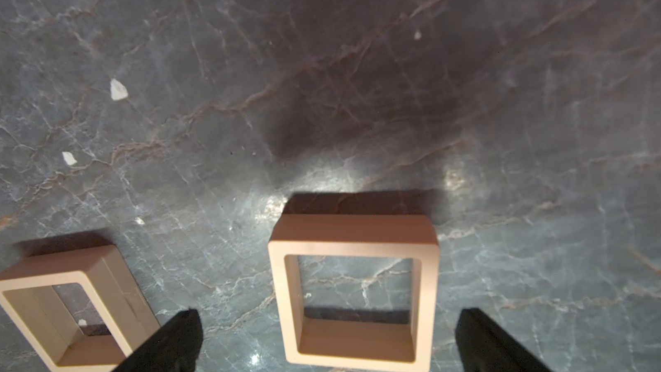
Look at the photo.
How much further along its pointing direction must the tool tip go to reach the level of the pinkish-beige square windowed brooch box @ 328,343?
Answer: Around 2.8 centimeters.
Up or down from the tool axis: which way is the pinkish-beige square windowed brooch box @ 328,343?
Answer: Down.
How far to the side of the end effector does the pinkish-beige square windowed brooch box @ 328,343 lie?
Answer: Right 0.1 centimeters.
